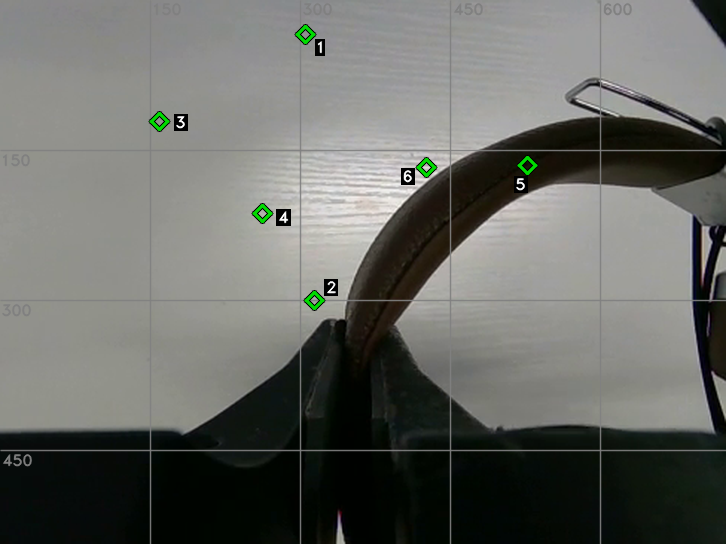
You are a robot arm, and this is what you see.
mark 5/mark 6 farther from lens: mark 6
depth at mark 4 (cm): 28.2
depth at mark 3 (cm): 27.8
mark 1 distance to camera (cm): 29.7
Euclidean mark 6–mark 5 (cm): 17.8
